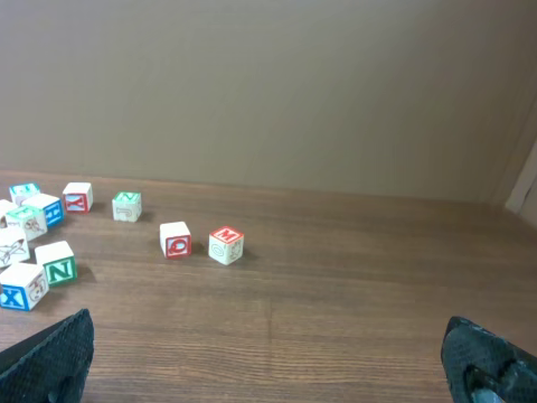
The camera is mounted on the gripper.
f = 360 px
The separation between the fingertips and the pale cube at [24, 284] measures 31.4 cm.
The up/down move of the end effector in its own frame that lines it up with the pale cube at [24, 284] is 12.9 cm down.
